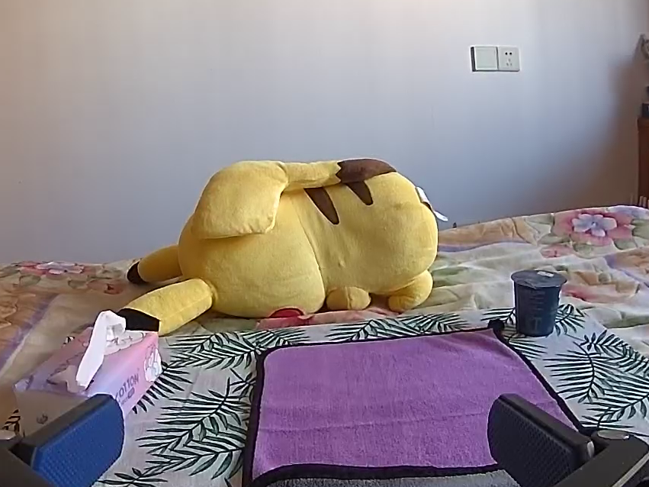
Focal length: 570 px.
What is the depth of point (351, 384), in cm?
54.0
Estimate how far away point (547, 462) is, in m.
0.102
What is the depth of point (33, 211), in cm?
174.3
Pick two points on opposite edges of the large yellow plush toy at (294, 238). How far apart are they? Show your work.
Actual size ≈ 44.3 cm
Edge pixels: (156, 251), (436, 226)
Apparent size = √((436 - 156)² + (251 - 226)²) = 281 px
